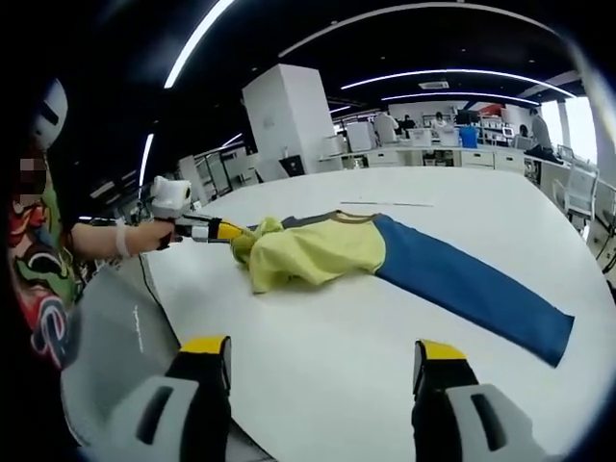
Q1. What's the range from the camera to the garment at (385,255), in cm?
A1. 32.4

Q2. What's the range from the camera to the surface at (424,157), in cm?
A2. 409.2

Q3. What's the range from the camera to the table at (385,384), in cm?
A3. 15.0

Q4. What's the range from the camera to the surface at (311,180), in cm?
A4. 120.9

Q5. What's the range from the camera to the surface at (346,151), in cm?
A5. 268.9

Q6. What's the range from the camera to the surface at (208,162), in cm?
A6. 496.5

